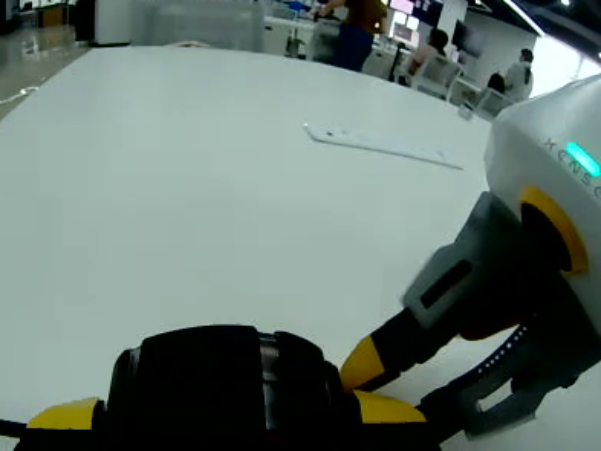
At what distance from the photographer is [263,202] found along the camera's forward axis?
284 mm

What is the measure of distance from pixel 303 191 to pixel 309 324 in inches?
5.92

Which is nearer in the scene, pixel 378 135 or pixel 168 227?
pixel 168 227

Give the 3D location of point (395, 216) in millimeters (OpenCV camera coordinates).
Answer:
(99, -10, 329)

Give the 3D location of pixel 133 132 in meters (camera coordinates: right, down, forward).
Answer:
(-0.188, -0.111, 0.329)

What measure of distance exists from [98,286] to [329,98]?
559 millimetres

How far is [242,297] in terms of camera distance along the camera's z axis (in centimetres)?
20.0

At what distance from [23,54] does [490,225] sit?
570.6cm

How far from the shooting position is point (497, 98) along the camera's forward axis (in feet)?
10.234

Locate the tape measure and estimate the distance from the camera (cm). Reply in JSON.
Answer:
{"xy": [228, 413], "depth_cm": 7.0}

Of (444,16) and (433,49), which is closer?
(433,49)

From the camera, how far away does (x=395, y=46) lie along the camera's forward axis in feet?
11.160

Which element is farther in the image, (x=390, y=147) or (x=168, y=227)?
(x=390, y=147)

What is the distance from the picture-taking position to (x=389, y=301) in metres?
0.233

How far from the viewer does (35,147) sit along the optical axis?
26.5cm

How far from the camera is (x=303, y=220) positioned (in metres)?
0.279

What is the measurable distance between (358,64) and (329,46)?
0.402m

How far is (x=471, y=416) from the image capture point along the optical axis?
103 mm
